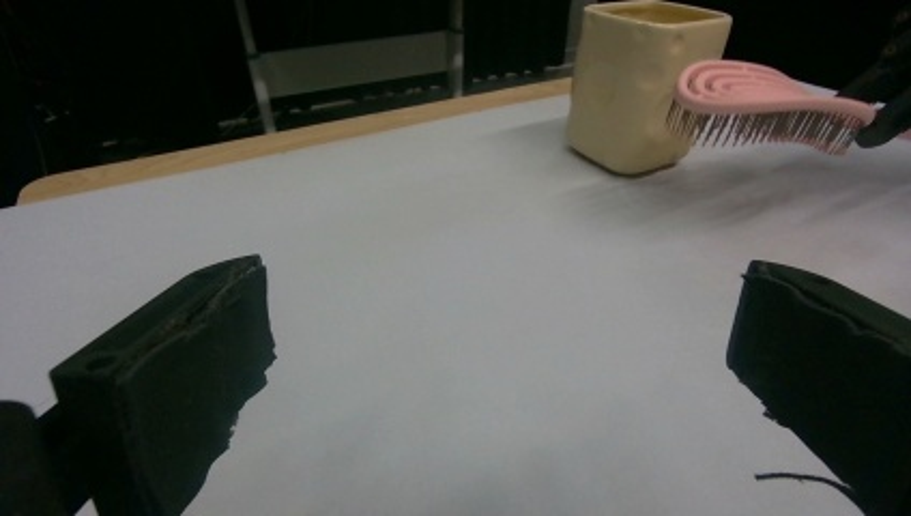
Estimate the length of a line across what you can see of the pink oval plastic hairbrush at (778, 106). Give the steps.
Physical size ≈ 12.4 cm
Edges: (674, 99), (874, 113)
Size in the image = √((874 - 674)² + (113 - 99)²) = 200 px
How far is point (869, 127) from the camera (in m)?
0.29
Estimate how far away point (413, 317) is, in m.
0.24
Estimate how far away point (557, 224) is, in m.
0.31
